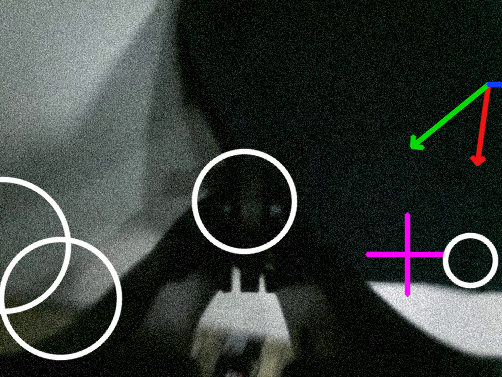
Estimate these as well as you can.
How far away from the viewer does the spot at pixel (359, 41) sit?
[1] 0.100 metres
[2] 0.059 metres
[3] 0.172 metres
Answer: [3] 0.172 metres
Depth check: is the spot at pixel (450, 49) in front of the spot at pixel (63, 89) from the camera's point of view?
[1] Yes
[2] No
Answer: [2] No
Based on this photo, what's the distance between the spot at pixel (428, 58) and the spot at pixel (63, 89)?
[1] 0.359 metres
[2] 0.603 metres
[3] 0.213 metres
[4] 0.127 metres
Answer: [3] 0.213 metres
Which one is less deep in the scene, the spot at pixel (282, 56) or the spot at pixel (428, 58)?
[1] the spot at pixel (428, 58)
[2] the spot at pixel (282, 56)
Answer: [2] the spot at pixel (282, 56)
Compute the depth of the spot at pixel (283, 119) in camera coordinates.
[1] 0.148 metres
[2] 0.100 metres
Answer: [1] 0.148 metres
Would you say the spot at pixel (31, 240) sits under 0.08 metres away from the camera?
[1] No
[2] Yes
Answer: [1] No
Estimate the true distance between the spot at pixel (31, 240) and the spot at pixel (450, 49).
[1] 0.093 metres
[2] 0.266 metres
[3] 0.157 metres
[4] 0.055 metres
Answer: [2] 0.266 metres
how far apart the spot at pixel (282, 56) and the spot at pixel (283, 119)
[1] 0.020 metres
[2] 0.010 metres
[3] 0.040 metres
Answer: [3] 0.040 metres
